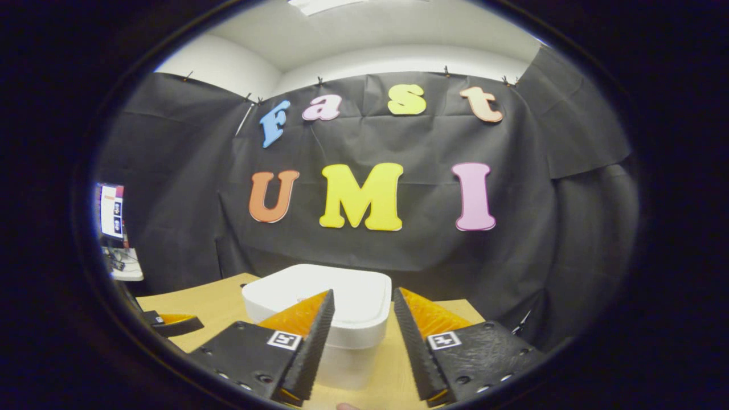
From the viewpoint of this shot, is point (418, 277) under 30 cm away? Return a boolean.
false

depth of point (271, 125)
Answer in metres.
around 0.88 m

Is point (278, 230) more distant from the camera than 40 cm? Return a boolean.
true

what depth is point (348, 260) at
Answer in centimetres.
around 71 cm

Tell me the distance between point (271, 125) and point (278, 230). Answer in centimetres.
around 72 cm

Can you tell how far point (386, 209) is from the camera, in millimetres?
around 695 mm

